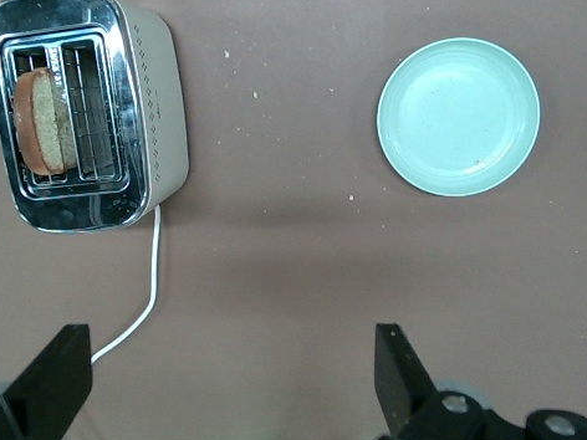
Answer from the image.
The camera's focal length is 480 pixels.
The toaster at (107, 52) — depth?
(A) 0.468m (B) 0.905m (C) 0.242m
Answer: (A) 0.468m
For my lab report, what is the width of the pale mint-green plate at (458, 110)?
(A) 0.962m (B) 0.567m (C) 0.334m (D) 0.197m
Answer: (D) 0.197m
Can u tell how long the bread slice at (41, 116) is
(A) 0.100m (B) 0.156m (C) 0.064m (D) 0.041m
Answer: (A) 0.100m
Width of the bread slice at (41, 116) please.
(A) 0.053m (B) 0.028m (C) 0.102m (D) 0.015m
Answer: (A) 0.053m
